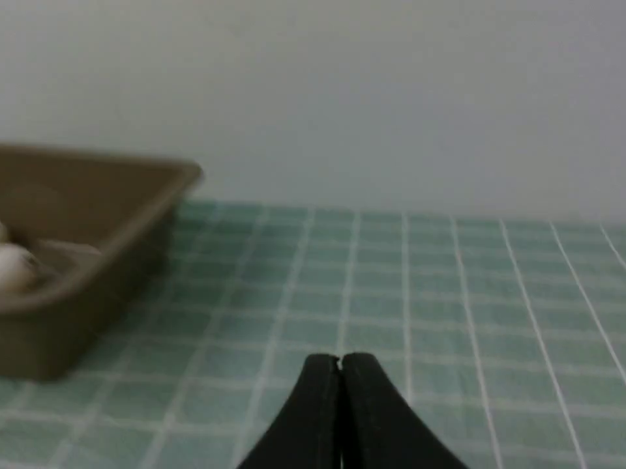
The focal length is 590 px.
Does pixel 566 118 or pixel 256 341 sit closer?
pixel 256 341

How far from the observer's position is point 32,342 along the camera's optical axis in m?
0.348

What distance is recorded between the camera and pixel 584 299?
47.5 centimetres

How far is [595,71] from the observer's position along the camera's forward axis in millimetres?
522

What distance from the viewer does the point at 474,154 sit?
57.6cm

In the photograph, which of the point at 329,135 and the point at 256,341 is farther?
the point at 329,135

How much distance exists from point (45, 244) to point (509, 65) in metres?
0.447

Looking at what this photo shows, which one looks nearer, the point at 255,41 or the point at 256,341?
the point at 256,341

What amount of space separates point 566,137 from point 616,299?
0.165 m

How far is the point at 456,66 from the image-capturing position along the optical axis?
536 millimetres

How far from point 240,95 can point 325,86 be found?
8.3cm

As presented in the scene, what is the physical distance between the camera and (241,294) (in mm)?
475

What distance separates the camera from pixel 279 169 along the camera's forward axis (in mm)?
613

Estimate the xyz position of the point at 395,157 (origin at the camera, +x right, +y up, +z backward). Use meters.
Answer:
(0.082, 0.076, -0.589)

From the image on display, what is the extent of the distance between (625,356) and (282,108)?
0.365 m

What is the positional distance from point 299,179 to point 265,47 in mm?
135

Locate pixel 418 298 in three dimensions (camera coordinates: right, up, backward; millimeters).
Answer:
(84, -52, -471)

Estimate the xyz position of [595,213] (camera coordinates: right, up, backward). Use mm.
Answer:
(283, 21, -593)

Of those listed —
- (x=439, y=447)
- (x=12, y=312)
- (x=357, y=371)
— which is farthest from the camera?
(x=12, y=312)

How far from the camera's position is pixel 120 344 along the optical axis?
0.416m

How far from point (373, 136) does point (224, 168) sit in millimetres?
160

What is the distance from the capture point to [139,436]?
0.339 m

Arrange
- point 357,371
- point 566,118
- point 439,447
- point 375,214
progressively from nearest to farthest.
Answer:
point 439,447 < point 357,371 < point 566,118 < point 375,214
